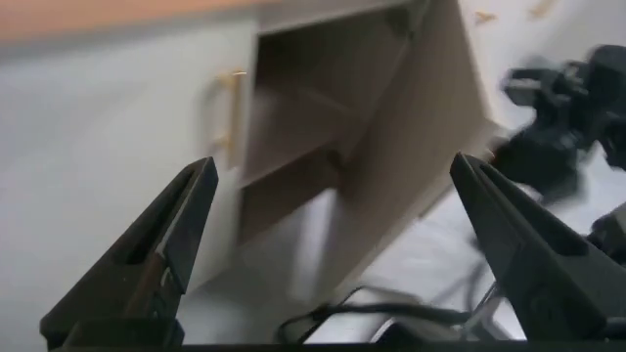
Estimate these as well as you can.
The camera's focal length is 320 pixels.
camera depth of the spot at pixel column 375, row 326 (cm) ... 66.5
greater camera distance (the spot at pixel column 290, row 284, the spot at pixel column 334, row 309) ... spot at pixel column 290, row 284
the spot at pixel column 402, row 323 z distance from camera (cm) ... 66.7
camera range to the spot at pixel column 48, row 105 (cm) ... 31.0
